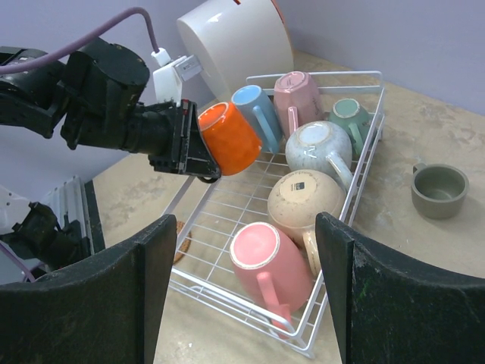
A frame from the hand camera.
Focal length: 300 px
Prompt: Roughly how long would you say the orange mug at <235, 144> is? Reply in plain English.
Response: Maybe 109mm.

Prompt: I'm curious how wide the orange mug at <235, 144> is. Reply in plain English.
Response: Roughly 73mm.

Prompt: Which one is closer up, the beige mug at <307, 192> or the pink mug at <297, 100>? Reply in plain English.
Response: The beige mug is closer to the camera.

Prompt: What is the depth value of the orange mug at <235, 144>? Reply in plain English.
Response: It's 442mm away.

